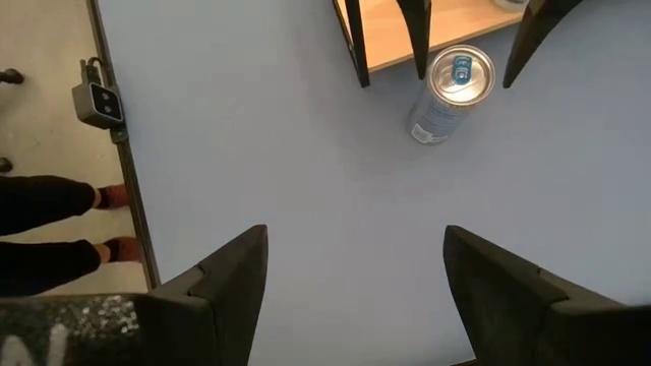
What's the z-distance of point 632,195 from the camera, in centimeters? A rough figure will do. Approximately 37 centimeters.
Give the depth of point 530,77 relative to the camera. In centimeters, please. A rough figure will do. Approximately 39 centimeters.
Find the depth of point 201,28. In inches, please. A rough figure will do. Approximately 18 inches.
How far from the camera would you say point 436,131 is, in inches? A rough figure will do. Approximately 13 inches.
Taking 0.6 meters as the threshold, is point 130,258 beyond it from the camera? Yes.
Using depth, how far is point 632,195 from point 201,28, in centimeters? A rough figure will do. Approximately 57 centimeters.
